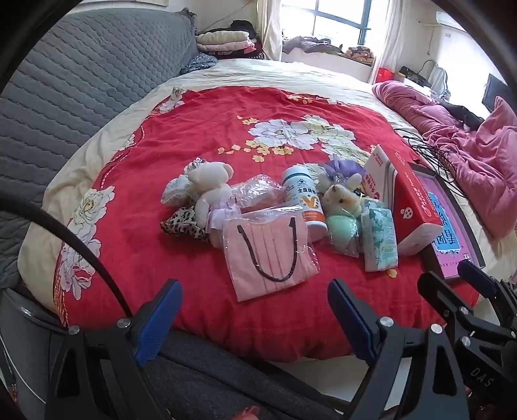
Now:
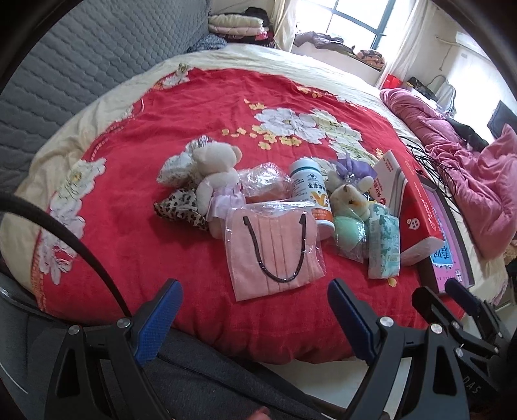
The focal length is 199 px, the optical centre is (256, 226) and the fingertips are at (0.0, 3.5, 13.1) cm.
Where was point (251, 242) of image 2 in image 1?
[246, 248]
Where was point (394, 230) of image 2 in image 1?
[386, 222]
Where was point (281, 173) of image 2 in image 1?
[271, 183]
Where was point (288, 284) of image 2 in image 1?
[284, 283]
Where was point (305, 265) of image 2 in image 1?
[299, 264]
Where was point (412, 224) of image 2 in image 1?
[405, 213]
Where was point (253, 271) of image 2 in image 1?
[251, 273]
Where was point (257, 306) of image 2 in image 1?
[258, 305]
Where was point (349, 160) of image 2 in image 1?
[336, 160]
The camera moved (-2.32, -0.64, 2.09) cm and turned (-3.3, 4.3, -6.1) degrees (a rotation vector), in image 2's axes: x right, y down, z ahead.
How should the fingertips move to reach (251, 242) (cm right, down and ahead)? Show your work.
Same point in image 1: (246, 248)
Lens distortion: small
Without the rotation = (246, 248) rotated by (3.3, -4.3, 6.1) degrees = (229, 235)
Disparity in x = 229 - 251 = -22 px
Pixels from centre = 229 - 256 = -27 px
Depth = (focal length · move right - pixels from centre · move ahead) / disparity = (199 · (-2.32) - (-27) · 2.09) / (-22) = (-461.68 - (-56.43)) / (-22) = -405.25 / (-22) = 18.4 cm
Right of the camera = (x - centre x) · depth / focal length = (251 - 256) · 18.4 / 199 = -0.5 cm
Down from the camera = (y - centre y) · depth / focal length = (242 - 226) · 18.4 / 199 = 1.5 cm
From the fingertips = (right, down, depth) - fingertips = (-0.5, 1.5, 18.4) - (0.0, 3.5, 13.1) = (-0.5, -2.0, 5.3) cm
Would the fingertips close on that exact spot? no
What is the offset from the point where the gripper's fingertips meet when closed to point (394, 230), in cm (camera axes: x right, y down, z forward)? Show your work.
Same point in image 1: (386, 222)
Lens distortion: too large to triangulate
Estimated depth ≈ 20.8 cm
Right of the camera ≈ 17.5 cm
Down from the camera ≈ 0.5 cm
From the fingertips = (right, down, depth) - fingertips = (17.5, 0.5, 20.8) - (0.0, 3.5, 13.1) = (17.5, -3.0, 7.7) cm
Would the fingertips close on that exact spot? no
